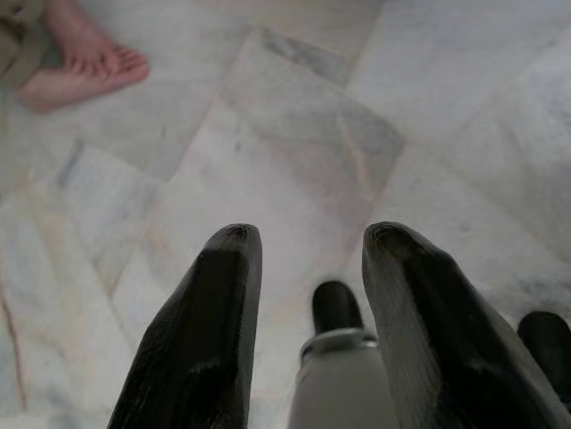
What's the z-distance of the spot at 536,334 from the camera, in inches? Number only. 22.6
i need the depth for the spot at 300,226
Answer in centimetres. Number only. 66.5
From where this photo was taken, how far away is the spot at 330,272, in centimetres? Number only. 64.7
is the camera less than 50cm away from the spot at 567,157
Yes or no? no
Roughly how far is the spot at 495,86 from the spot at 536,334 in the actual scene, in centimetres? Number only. 38.0
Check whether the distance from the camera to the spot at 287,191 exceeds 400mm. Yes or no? yes
